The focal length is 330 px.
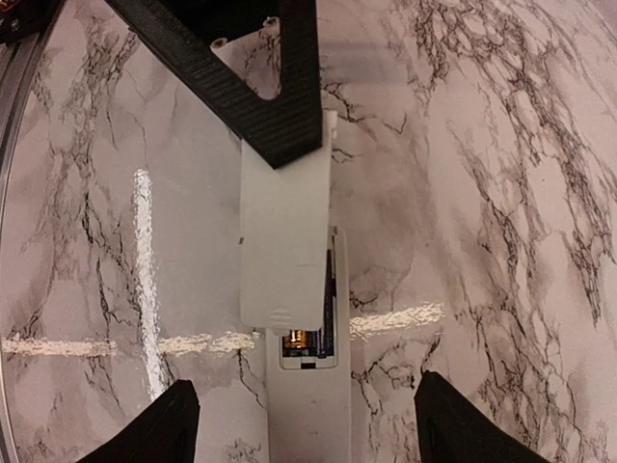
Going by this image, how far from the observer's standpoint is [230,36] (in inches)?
4.17

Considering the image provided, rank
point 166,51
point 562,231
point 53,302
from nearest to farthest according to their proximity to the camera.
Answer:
point 166,51 < point 53,302 < point 562,231

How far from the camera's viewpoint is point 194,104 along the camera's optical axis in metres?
0.180

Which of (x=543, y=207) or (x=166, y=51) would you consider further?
(x=543, y=207)

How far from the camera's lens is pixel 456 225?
17.1cm

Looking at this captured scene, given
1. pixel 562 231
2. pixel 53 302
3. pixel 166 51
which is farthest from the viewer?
pixel 562 231

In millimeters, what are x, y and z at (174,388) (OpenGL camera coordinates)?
(-36, -45, -82)

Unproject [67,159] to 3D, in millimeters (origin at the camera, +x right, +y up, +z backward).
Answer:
(-143, 43, -166)

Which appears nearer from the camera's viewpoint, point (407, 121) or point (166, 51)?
point (166, 51)

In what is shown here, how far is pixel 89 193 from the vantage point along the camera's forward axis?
161 mm

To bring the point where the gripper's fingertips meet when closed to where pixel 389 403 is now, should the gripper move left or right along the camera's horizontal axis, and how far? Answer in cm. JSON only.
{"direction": "right", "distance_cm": 4.1}

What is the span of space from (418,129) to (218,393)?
181mm

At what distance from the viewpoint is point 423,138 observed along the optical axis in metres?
0.184

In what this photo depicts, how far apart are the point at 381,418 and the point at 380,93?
0.601 feet

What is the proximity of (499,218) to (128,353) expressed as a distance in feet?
0.712

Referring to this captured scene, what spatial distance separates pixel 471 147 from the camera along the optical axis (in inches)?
7.30

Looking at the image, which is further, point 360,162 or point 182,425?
point 360,162

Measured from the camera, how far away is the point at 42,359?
0.443ft

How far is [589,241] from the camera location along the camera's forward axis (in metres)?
0.176

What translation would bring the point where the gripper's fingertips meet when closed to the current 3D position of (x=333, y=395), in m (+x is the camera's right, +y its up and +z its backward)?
(0.011, -0.017, -0.031)

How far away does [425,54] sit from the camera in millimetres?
204

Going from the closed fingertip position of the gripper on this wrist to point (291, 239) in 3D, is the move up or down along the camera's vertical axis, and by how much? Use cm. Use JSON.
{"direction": "up", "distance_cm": 4.8}

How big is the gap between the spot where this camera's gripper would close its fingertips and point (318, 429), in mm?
42

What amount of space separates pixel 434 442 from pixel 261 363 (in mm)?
89

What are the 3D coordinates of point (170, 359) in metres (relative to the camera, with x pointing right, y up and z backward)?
(-0.063, -0.062, -0.143)

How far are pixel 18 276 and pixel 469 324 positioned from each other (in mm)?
257

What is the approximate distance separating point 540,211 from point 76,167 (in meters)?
0.291
